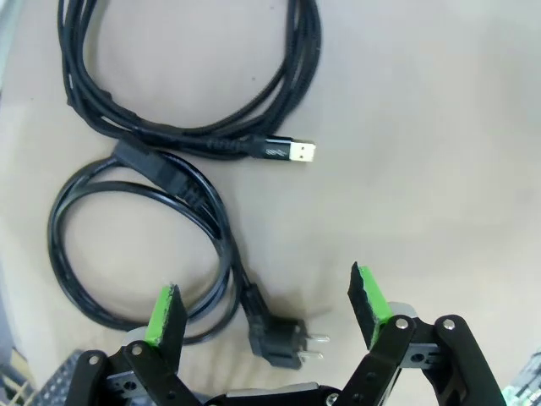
the surface at x=532, y=139 range from camera (millimeters) = 169
distance camera to the surface at x=379, y=150 (millimeters) = 180
distance from camera to the surface at x=204, y=105 (millimeters) = 175
the surface at x=140, y=48 camera range (millimeters) = 165
